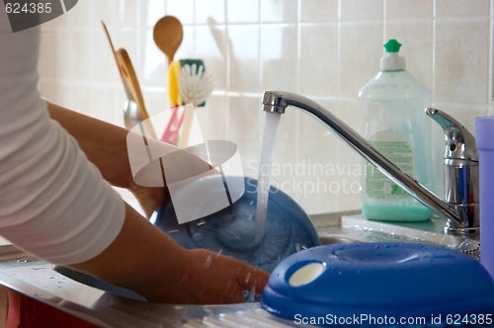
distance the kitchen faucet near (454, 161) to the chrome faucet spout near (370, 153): 0.11m
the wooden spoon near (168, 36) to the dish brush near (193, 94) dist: 0.13m
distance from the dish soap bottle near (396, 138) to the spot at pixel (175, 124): 0.53m
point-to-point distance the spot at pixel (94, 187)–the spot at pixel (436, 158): 0.51m
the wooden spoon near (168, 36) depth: 1.66m
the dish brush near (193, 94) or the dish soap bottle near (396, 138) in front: the dish soap bottle
